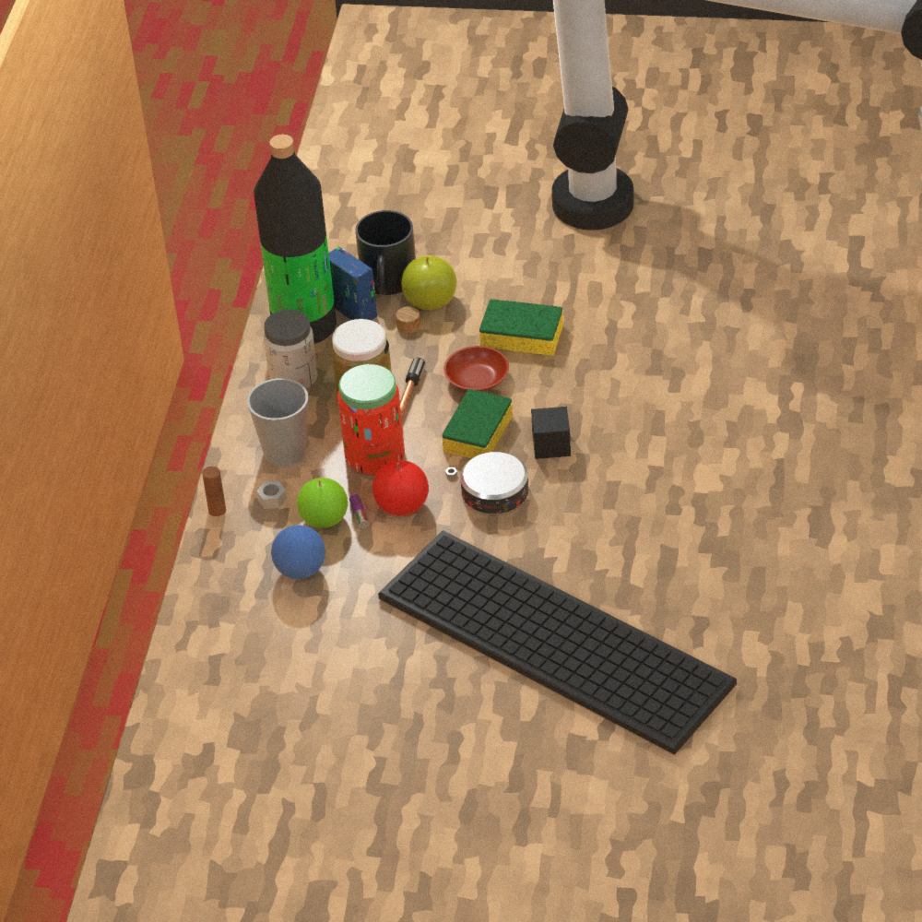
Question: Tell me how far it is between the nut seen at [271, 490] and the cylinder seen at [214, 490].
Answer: Close to 0.09 meters.

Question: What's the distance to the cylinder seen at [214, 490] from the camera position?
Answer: That's 3.40 meters.

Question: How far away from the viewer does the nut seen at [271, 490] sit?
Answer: Maybe 3.45 meters.

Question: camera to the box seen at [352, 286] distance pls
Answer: Roughly 3.64 meters.

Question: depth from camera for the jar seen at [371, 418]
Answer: The depth is 3.39 meters.

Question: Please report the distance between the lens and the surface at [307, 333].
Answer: Estimated at 3.54 meters.

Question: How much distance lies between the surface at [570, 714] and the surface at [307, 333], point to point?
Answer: Looks like 0.68 meters.

